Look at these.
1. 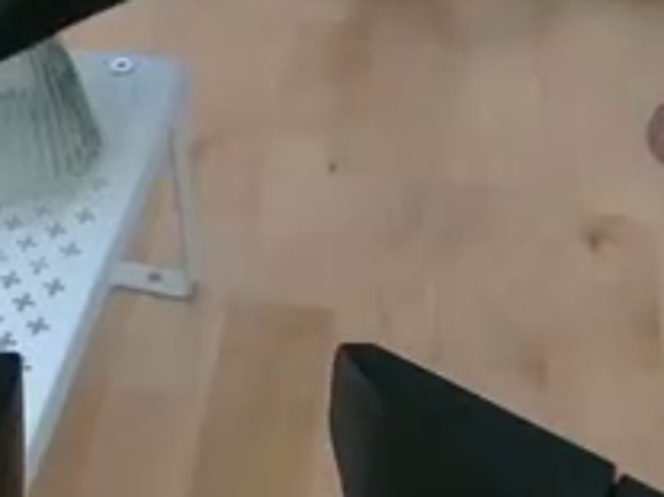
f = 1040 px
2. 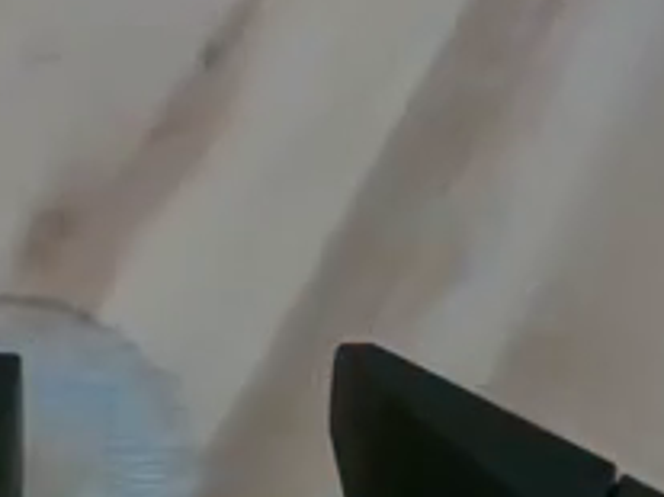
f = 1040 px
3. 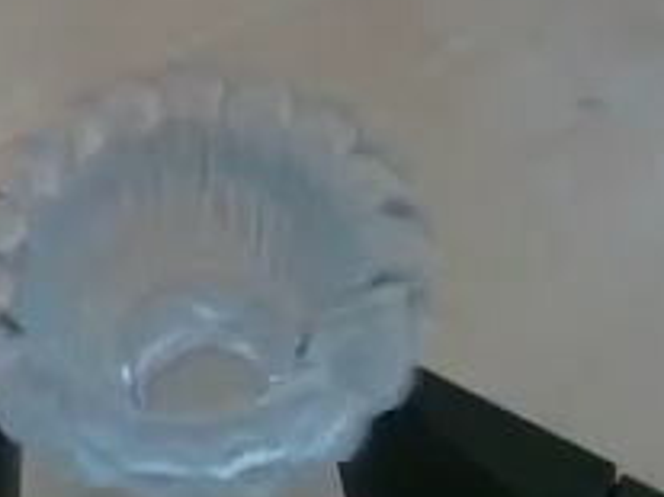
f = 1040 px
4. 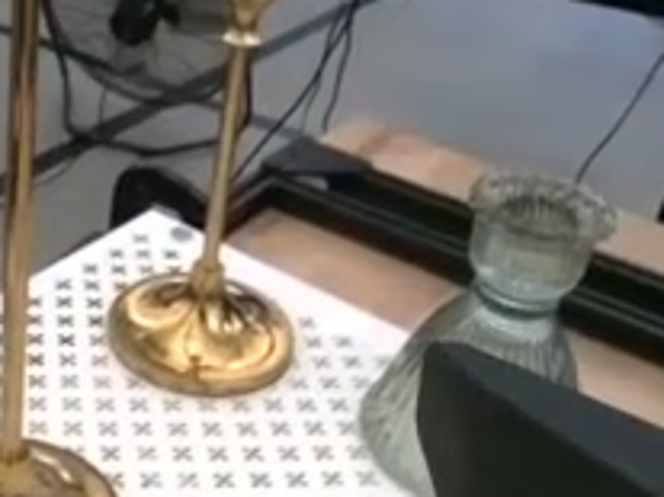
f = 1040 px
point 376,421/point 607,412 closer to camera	point 607,412
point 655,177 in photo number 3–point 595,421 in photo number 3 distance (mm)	48
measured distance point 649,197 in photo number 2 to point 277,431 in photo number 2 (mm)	108
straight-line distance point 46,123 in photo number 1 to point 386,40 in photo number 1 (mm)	316
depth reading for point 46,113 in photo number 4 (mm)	2693
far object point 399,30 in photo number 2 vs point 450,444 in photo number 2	point 399,30 in photo number 2
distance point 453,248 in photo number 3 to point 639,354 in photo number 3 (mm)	34
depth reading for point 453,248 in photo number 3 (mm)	196
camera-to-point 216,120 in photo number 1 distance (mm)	589
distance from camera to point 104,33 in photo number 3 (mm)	217
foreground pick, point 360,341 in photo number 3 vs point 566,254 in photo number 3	point 360,341 in photo number 3
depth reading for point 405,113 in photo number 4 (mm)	3049
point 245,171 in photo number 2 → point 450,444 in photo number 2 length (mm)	163
